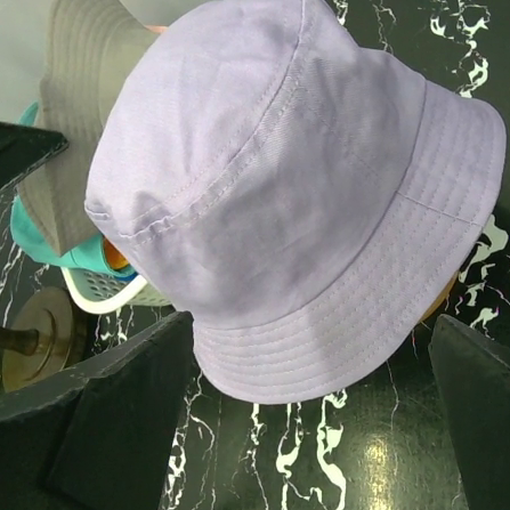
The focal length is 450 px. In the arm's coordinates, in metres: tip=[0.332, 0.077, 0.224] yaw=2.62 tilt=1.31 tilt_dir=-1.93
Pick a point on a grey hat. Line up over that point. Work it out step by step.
Grey hat: at (299, 188)
Where the gripper would land: (461, 390)
Offset right in the picture: about -0.012 m
Offset up in the picture: about 0.063 m
Picture right, in the arm's axes = (cos(yaw), sin(yaw)) = (cos(2.62), sin(2.62)) = (-0.867, 0.498)
Picture up, in the arm's axes = (-sin(yaw), cos(yaw)) = (-0.498, -0.867)
Move = offset right * picture right + offset up * picture up = -0.012 * (-0.867, 0.498) + 0.063 * (-0.498, -0.867) = (-0.021, -0.061) m
New position = tip + move = (0.332, 0.077) + (-0.021, -0.061) = (0.311, 0.016) m
Length of the move = sqrt((-0.021)^2 + (-0.061)^2) = 0.065 m
Lined up before the move (within 0.02 m)? 0.065 >= 0.02, so no
